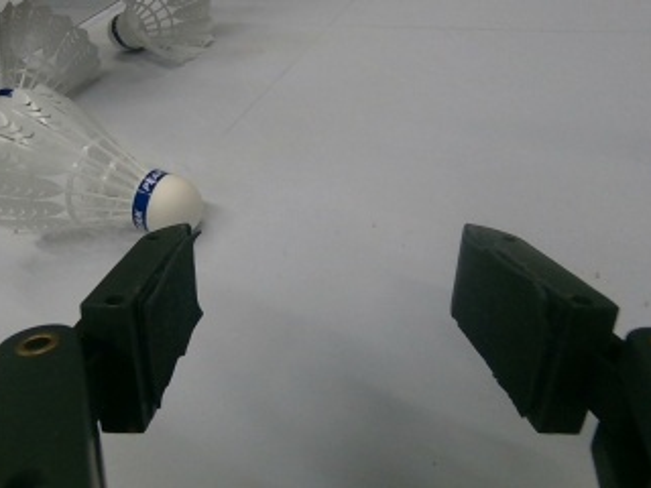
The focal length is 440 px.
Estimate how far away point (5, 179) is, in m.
0.163
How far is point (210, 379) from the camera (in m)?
0.139
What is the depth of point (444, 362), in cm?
12.9
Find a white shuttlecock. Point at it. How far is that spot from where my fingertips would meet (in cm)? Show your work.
Where the fingertips would meet: pixel (324, 277), depth ≈ 11.2 cm
White shuttlecock: pixel (159, 25), depth ≈ 31.3 cm
Forward = object depth - fingertip depth = 31.3 - 11.2 = 20.1 cm
Right of the fingertips ≈ -10.1 cm
Down from the fingertips ≈ -16.5 cm
Total distance = √(forward² + right² + down²) = √(20.1² + (-10.1)² + (-16.5)²) = 27.9 cm
